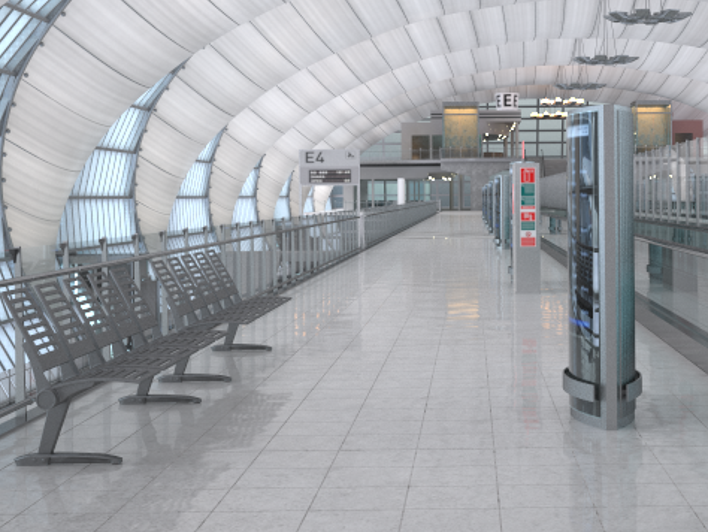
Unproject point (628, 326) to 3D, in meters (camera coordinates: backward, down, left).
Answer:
(-7.72, 0.36, -1.61)

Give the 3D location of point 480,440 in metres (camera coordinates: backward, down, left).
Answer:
(-7.42, 0.97, -0.71)

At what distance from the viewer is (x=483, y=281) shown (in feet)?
68.9

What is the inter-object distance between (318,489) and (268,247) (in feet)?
40.9

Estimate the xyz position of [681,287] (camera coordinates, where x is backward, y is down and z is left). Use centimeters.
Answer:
(-1166, 20, -293)

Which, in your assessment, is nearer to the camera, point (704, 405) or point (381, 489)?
point (381, 489)

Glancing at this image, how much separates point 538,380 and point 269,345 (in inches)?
134

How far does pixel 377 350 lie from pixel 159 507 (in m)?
5.91

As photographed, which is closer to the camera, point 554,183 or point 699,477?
point 699,477

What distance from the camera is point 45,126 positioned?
1915 inches

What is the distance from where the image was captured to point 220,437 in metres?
7.74

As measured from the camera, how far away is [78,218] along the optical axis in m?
58.5

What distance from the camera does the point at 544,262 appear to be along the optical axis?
26799mm

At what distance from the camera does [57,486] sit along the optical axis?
257 inches

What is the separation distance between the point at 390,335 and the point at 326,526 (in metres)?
7.54

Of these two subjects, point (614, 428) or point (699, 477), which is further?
point (614, 428)

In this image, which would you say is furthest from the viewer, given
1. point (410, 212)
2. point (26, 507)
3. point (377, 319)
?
point (410, 212)

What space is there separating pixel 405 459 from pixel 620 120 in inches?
91.8

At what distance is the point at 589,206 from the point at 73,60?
137ft

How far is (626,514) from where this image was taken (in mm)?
5605

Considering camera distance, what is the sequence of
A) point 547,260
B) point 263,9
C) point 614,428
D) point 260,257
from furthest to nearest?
1. point 263,9
2. point 547,260
3. point 260,257
4. point 614,428

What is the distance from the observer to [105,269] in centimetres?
1042

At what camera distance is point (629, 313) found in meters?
7.75
